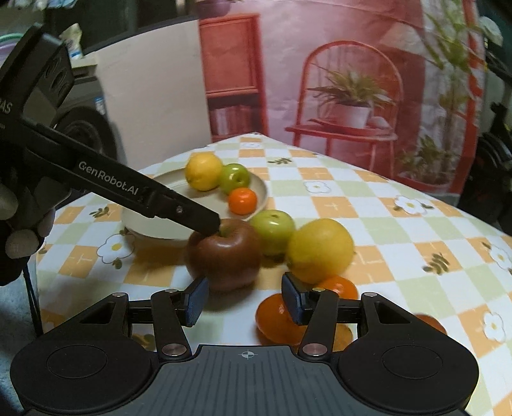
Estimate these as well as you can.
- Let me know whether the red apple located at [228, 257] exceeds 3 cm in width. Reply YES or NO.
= YES
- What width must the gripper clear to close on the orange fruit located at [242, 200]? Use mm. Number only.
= 36
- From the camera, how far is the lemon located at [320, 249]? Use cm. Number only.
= 18.3
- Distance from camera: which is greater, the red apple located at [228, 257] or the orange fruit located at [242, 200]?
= orange fruit
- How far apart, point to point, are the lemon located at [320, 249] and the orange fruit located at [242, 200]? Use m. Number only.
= 0.132
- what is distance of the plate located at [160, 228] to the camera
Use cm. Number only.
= 28.2
